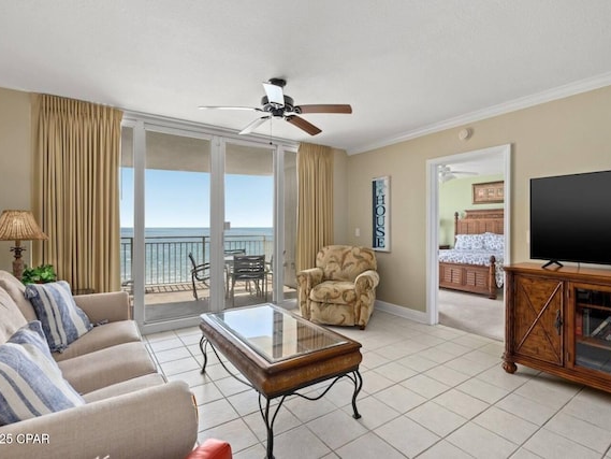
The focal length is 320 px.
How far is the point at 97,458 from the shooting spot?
96 cm

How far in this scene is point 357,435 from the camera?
1900 millimetres

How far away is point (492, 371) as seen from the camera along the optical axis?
270cm

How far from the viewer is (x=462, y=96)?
118 inches

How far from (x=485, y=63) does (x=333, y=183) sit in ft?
9.76

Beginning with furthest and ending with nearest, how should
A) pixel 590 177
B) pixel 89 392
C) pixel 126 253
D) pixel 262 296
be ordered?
pixel 262 296
pixel 126 253
pixel 590 177
pixel 89 392

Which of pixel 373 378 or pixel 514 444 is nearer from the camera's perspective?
pixel 514 444

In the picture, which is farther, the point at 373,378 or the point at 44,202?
the point at 44,202

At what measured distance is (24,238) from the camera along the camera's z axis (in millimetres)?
2603

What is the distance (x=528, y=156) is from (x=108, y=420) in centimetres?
369

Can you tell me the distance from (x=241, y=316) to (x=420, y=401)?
1564 millimetres

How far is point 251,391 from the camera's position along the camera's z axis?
2440 millimetres

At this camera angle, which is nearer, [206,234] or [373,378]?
[373,378]

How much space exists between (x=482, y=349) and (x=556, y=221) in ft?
4.79

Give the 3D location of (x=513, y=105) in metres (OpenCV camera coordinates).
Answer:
(2.09, -1.24, 3.10)

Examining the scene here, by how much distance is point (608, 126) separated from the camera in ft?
8.29

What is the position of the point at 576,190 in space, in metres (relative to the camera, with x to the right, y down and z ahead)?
(2.17, -0.31, 2.46)

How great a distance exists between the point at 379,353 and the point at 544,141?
2.57 meters

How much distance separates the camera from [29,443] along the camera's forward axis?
0.93 m

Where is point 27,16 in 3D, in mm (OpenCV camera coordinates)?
(-1659, -1271, 1953)

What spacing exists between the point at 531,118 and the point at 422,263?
6.53ft

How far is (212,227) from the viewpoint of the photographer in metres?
4.12

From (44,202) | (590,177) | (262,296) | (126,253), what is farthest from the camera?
(262,296)
